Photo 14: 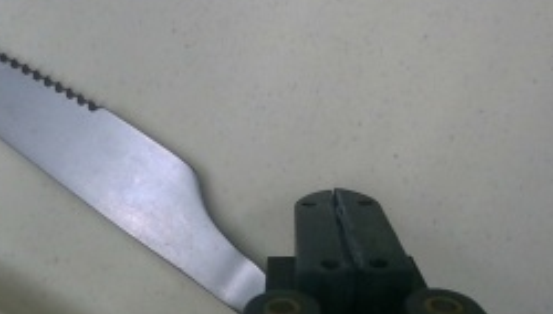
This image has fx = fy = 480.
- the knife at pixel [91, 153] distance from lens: 4.7 in
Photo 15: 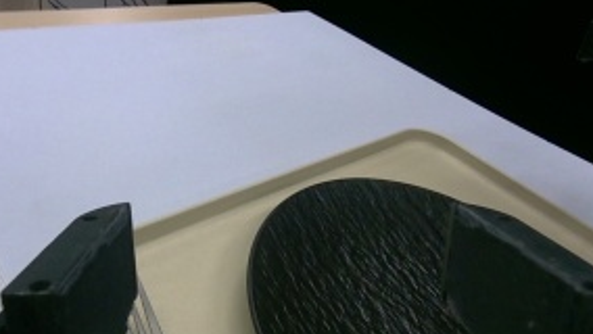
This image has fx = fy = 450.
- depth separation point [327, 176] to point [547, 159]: 6.0 in
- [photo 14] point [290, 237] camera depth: 4.5 in
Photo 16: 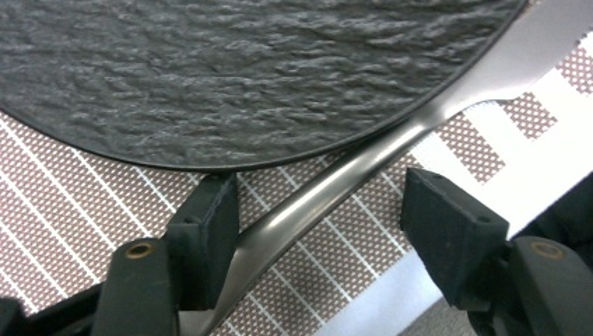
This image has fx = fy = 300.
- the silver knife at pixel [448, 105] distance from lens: 4.2 in
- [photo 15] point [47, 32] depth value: 17.3 in
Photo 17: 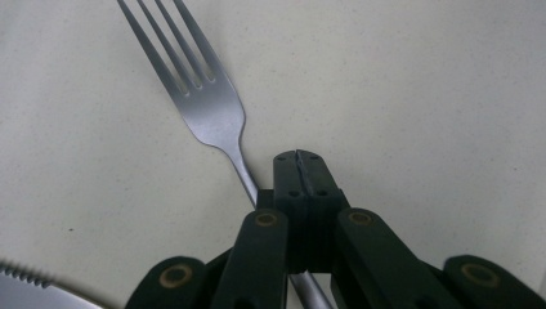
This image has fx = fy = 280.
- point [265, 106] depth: 4.6 in
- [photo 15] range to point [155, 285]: 9.0 in
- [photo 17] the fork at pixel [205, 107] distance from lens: 4.5 in
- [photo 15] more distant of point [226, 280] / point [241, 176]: point [241, 176]
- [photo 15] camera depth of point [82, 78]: 15.2 in
